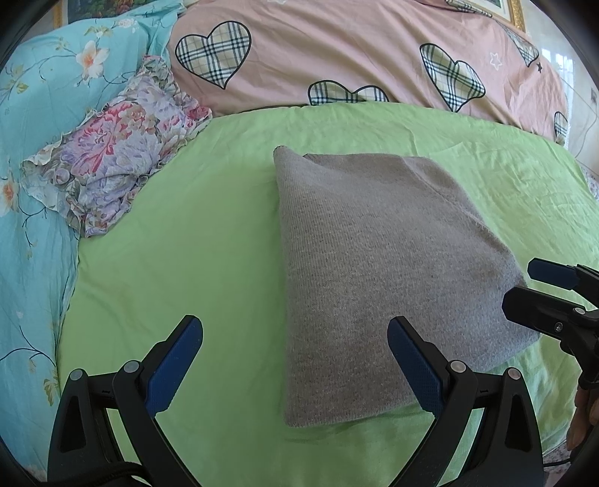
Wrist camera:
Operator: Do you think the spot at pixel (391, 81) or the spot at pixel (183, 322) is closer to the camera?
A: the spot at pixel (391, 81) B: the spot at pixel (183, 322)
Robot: B: the spot at pixel (183, 322)
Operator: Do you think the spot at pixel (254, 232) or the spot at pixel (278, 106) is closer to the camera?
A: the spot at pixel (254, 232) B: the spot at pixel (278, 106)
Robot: A: the spot at pixel (254, 232)
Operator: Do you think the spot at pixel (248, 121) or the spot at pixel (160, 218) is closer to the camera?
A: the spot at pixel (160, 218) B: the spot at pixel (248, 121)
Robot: A: the spot at pixel (160, 218)
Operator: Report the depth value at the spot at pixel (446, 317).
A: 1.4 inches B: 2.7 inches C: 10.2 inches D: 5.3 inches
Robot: D: 5.3 inches
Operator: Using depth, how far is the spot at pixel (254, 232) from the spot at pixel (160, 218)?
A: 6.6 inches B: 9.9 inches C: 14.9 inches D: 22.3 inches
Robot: A: 6.6 inches
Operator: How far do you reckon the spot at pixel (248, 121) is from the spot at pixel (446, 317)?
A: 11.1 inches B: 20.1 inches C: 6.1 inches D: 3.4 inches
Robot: B: 20.1 inches
